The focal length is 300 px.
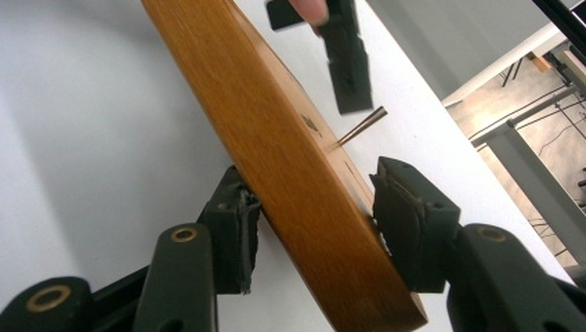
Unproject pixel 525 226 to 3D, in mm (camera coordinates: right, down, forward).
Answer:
(311, 81, 397)

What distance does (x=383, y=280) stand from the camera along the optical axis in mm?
76

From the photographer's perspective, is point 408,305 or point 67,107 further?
point 67,107

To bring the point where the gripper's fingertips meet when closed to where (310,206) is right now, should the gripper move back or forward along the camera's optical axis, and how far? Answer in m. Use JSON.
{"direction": "back", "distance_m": 0.033}

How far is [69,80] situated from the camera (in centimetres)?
16.8

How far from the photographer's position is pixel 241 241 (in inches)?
2.86

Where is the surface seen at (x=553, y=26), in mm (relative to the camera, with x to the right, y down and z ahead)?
(1199, -637, 1374)

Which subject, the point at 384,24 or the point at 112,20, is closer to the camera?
the point at 112,20

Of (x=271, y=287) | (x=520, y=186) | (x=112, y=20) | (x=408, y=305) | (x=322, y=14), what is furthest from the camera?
(x=520, y=186)

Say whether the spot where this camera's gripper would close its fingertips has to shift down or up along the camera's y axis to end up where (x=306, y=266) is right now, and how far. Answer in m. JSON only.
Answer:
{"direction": "down", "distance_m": 0.020}

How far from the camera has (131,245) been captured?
14.8 cm

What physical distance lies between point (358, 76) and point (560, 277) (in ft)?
1.322

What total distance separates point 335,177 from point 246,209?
24mm

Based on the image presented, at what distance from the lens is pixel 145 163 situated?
0.171 metres

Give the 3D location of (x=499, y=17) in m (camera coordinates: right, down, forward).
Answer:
(0.959, -0.687, 1.380)

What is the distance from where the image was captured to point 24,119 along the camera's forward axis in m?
0.148

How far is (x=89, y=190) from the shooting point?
0.489 ft

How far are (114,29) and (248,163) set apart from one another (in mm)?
183

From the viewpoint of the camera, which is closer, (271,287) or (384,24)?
(271,287)

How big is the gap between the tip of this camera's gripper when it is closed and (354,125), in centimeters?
19.7

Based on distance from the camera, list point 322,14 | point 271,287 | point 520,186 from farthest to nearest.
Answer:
point 520,186 > point 271,287 > point 322,14

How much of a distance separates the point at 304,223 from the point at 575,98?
492.1 centimetres

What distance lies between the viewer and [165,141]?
0.183 meters

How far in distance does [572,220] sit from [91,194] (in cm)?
191.0

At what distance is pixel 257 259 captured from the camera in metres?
0.180

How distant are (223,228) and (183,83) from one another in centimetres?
16.8

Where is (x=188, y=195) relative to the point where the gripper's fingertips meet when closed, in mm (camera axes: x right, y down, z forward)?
(-70, 11, 63)
